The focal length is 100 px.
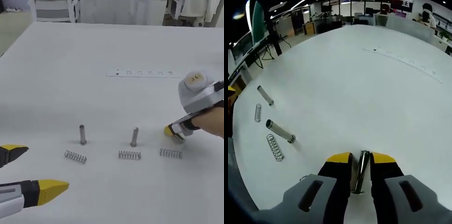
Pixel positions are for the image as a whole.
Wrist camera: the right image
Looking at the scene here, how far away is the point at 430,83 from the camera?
17.0cm

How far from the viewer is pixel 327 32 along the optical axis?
54.0cm

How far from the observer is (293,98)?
0.20 meters

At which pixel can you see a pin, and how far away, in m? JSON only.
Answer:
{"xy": [362, 173], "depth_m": 0.100}

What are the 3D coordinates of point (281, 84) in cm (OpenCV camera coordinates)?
(-17.4, -7.6, 24.4)

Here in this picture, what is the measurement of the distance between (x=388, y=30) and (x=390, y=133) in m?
0.86

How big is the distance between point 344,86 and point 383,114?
0.10 meters

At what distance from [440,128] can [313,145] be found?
8.81 inches

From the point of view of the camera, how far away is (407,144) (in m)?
0.11

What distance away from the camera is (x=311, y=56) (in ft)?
1.03

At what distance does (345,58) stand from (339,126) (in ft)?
0.70

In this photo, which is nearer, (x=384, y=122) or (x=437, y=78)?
(x=384, y=122)

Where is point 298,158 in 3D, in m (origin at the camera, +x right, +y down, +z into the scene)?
(-0.066, 0.070, 0.131)

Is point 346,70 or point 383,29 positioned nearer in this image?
point 346,70

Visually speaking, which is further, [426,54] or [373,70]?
[426,54]

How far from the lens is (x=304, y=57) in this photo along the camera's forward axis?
1.047 feet

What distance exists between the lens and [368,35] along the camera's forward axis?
0.41 meters

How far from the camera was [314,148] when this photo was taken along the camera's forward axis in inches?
5.37
